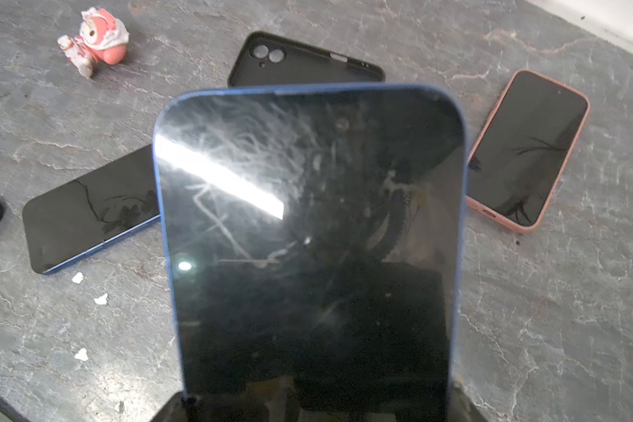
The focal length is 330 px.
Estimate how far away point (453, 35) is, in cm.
35.3
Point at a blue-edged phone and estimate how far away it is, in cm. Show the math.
Location: (309, 248)
Endpoints: (172, 305), (456, 305)
Size in pixels = 456 - 172 = 284 px
Real size ≈ 6.9 cm
Distance = focal length · real size / size in pixels = 330 · 6.9 / 284 = 8.0 cm
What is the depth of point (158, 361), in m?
0.257
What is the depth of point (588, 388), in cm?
24.4
